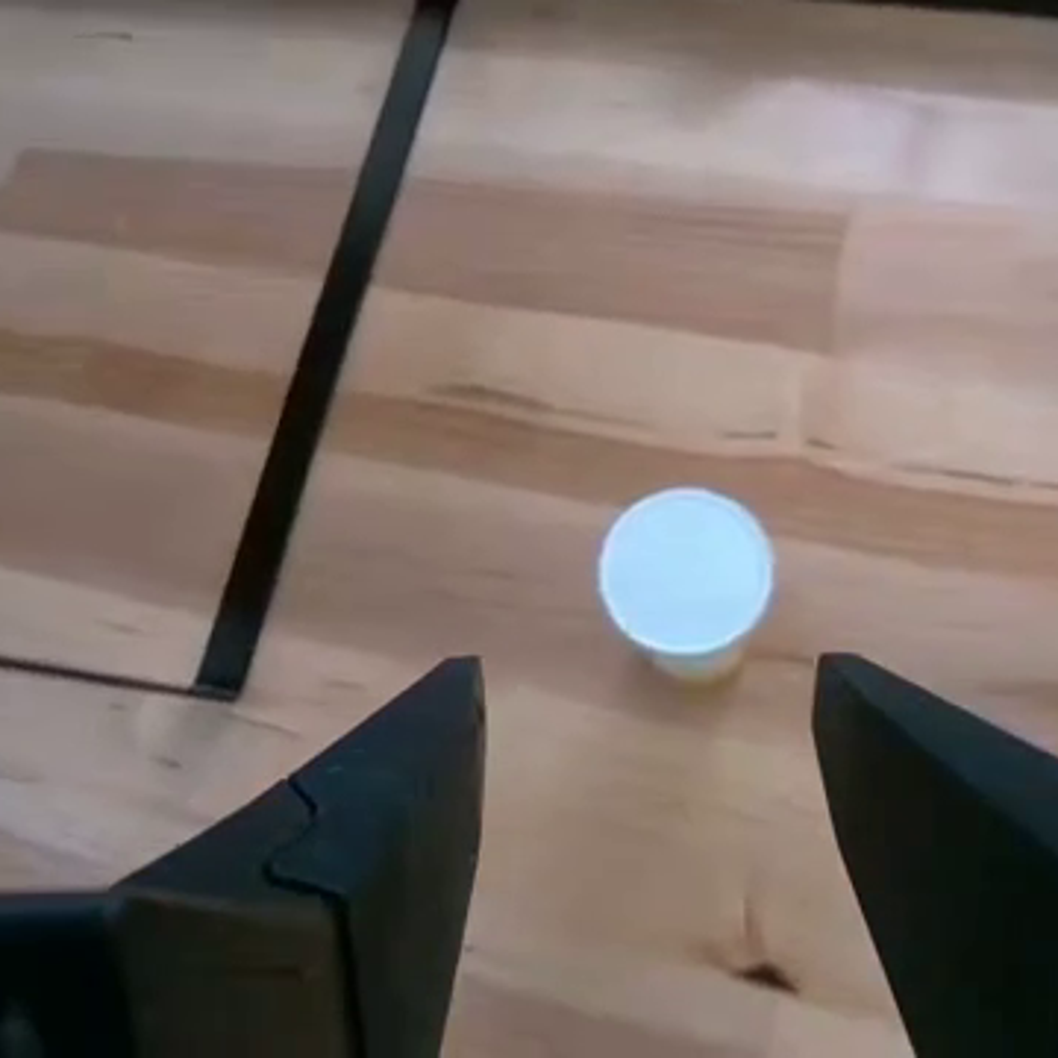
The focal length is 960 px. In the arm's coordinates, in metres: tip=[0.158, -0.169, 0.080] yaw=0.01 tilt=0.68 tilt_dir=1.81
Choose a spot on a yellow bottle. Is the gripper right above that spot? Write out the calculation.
Yellow bottle: pixel (686, 577)
Going straight down, the gripper lands at: (705, 751)
Error right in the image ≈ 0.000 m
Error up in the image ≈ 0.021 m
Image right, in the arm's axes = (cos(yaw), sin(yaw)) = (cos(0.01), sin(0.01)) = (1.000, 0.010)
Image up, in the arm's axes = (-sin(yaw), cos(yaw)) = (-0.010, 1.000)
Move = error right * image right + error up * image up = 0.000 * (1.000, 0.010) + 0.021 * (-0.010, 1.000) = (0.000, 0.021) m
New position = tip + move = (0.158, -0.169) + (0.000, 0.021) = (0.158, -0.148) m
Length of the move = sqrt(0.000^2 + 0.021^2) = 0.021 m
Lined up (within 0.02 m)? 0.021 >= 0.02, so no
